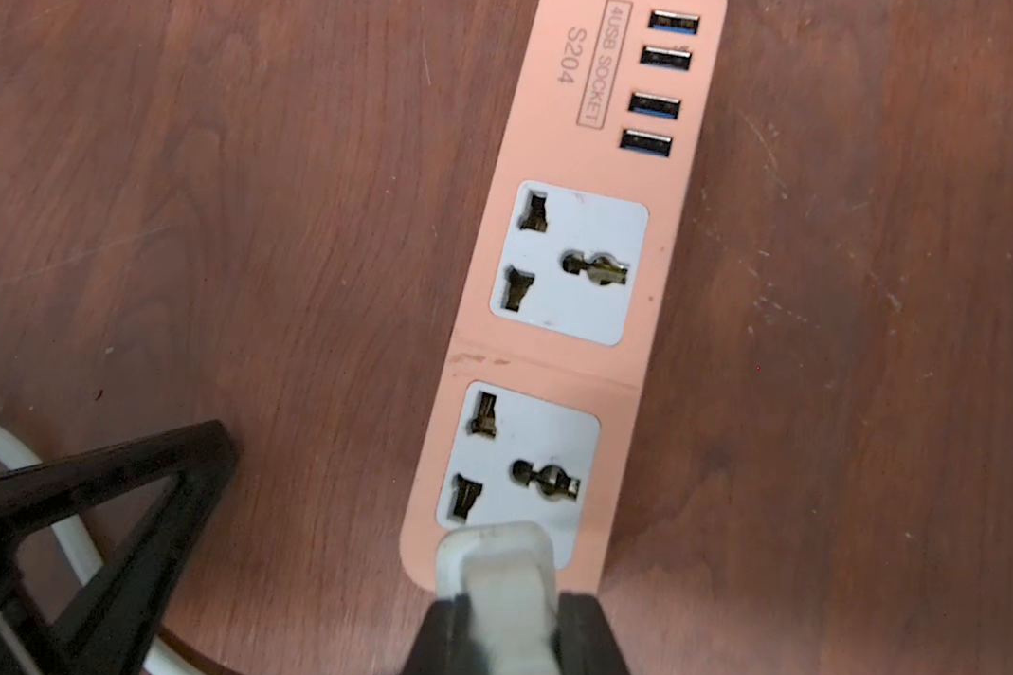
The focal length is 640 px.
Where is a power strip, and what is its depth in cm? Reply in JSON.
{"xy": [526, 445], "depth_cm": 18.2}
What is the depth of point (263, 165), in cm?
22.1
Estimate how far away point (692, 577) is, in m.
0.17
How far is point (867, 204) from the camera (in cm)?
18.2
